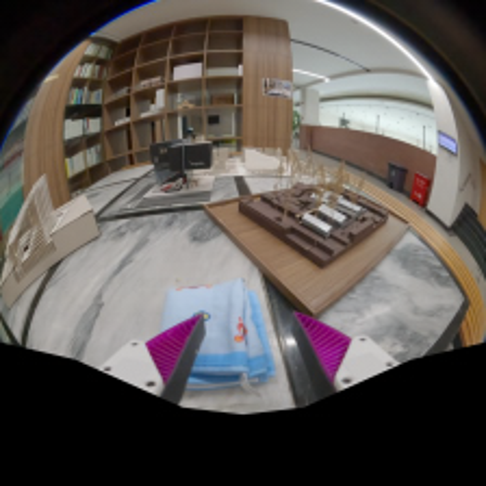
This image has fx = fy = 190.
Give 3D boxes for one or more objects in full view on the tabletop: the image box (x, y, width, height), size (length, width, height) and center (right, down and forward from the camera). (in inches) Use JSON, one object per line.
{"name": "blue folded towel", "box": [163, 278, 113, 113], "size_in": [5.4, 5.1, 1.8], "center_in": [-1.4, 4.4, 8.3]}

